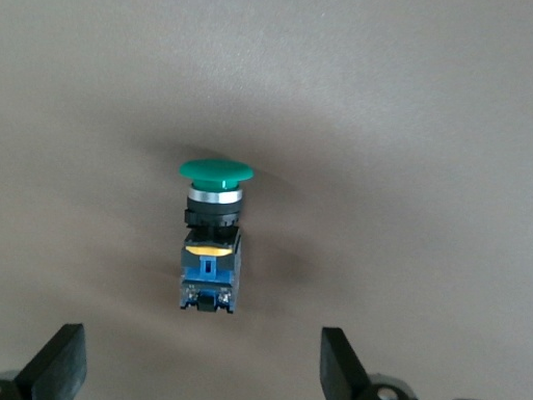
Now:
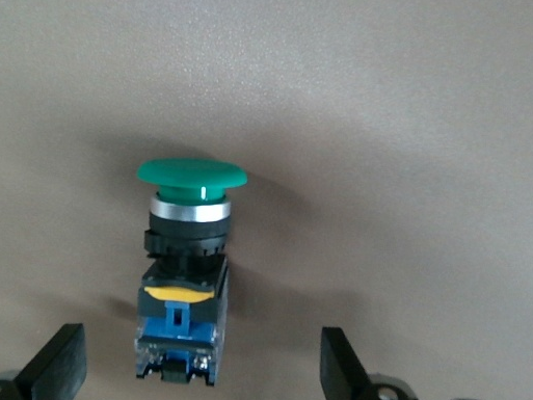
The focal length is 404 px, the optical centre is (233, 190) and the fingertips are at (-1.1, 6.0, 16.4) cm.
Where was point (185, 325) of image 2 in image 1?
[213, 272]
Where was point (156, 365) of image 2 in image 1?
[193, 300]
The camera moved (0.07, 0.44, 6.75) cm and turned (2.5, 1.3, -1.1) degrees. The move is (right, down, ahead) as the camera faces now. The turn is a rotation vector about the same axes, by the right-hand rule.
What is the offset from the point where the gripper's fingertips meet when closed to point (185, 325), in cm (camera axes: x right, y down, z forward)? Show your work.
Match in image 1: (213, 272)
Lens distortion: small
With the camera's turn undone = (213, 272) rotated by (-2.5, -1.3, 1.1) degrees = (202, 290)
Disparity in y = 290 - 325 = -35 px
Pixels from centre = 290 - 190 = 100 px
Depth = (focal length · move down - pixels from centre · move ahead) / disparity = (404 · 0.44 - 100 · 6.75) / (-35) = (177.76 - 675) / (-35) = -497.24 / (-35) = 14.2 cm
Right of the camera = (x - centre x) · depth / focal length = (185 - 233) · 14.2 / 404 = -1.7 cm
Down from the camera = (y - centre y) · depth / focal length = (325 - 190) · 14.2 / 404 = 4.7 cm
Offset = (right, down, depth) - fingertips = (-1.7, 4.7, 14.2) - (-1.1, 6.0, 16.4) = (-0.6, -1.3, -2.2) cm
Between the fingers? maybe
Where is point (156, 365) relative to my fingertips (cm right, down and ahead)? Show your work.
Match in image 1: (193, 300)
Lens distortion: small
With the camera's turn undone = (193, 300) rotated by (-2.5, -1.3, 1.1) degrees = (181, 319)
Disparity in y = 319 - 365 = -46 px
Pixels from centre = 319 - 190 = 129 px
Depth = (focal length · move down - pixels from centre · move ahead) / disparity = (404 · 0.44 - 129 · 6.75) / (-46) = (177.76 - 870.75) / (-46) = -692.99 / (-46) = 15.1 cm
Right of the camera = (x - centre x) · depth / focal length = (156 - 233) · 15.1 / 404 = -2.9 cm
Down from the camera = (y - centre y) · depth / focal length = (365 - 190) · 15.1 / 404 = 6.5 cm
Offset = (right, down, depth) - fingertips = (-2.9, 6.5, 15.1) - (-1.1, 6.0, 16.4) = (-1.8, 0.5, -1.3) cm
Between the fingers? yes
